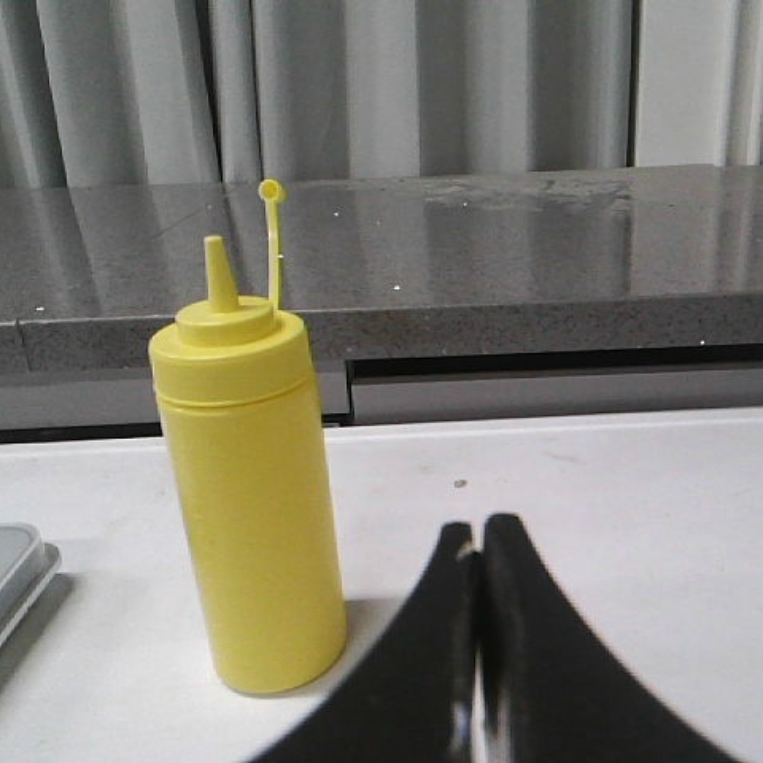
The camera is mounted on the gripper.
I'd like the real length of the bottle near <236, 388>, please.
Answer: approx. 201 millimeters
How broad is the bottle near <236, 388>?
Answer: approx. 59 millimeters
